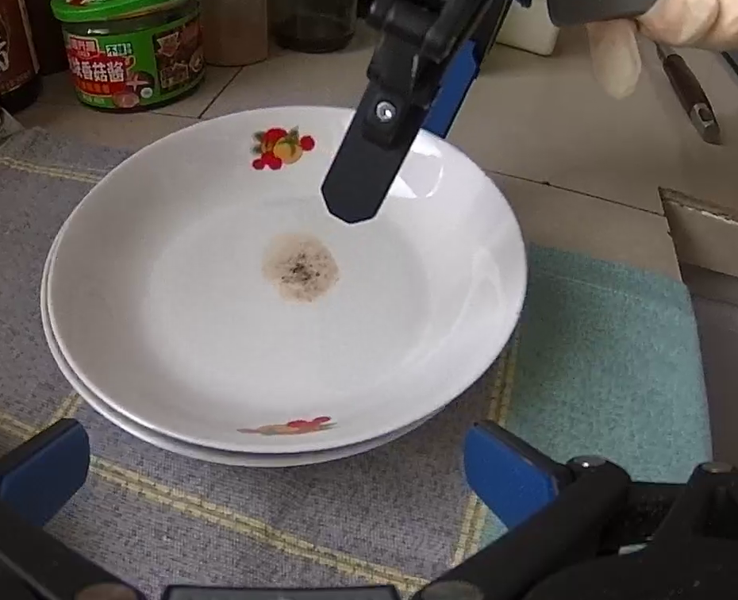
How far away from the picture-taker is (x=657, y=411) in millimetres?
226

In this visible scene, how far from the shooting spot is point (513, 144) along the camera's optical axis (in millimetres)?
355

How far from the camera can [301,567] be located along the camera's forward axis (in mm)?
174

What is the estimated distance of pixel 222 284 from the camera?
0.233m

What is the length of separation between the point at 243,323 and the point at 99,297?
56 millimetres

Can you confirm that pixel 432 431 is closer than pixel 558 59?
Yes

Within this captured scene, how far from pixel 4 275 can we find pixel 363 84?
0.265 metres

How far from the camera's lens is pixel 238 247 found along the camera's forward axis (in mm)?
247

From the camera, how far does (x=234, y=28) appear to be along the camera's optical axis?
1.245 ft

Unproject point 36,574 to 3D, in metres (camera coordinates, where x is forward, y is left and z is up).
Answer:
(0.058, 0.039, -0.034)

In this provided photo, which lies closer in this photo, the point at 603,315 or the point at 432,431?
the point at 432,431

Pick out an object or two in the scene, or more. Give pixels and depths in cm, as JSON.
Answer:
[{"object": "teal cloth", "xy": [605, 355], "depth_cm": 24.4}, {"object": "white plate", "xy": [287, 300], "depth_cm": 23.2}, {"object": "green-lidded jar", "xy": [128, 30], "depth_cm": 30.5}]

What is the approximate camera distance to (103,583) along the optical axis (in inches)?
2.32

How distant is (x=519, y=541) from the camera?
0.074 m

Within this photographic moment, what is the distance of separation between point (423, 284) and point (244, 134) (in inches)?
4.35

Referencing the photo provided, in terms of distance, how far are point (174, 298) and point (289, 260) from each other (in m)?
0.050

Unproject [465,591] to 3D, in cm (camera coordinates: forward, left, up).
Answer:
(6.4, -1.2, -3.4)

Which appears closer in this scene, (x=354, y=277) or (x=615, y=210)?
(x=354, y=277)
